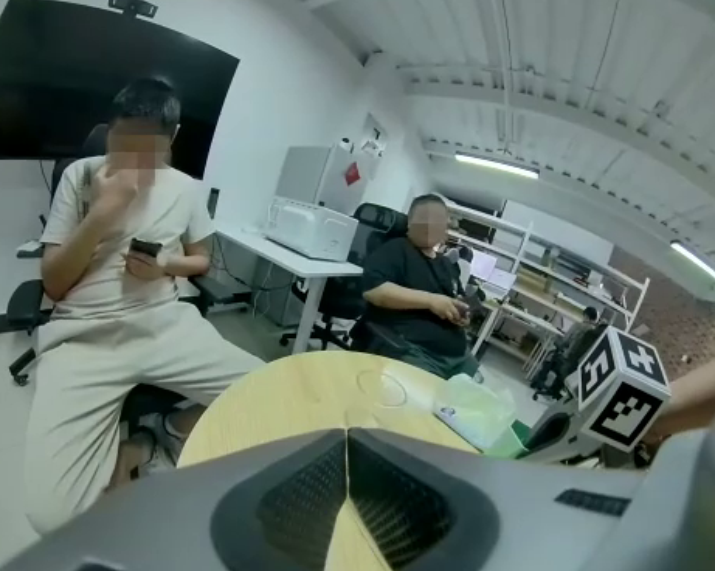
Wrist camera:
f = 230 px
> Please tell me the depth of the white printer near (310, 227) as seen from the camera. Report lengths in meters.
1.26m
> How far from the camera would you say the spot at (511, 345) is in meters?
4.81m
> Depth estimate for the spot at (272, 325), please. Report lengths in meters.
2.50m
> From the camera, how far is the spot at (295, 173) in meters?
2.22m
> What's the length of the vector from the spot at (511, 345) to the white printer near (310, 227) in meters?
5.50m
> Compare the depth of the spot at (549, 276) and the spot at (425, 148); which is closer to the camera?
The spot at (549, 276)
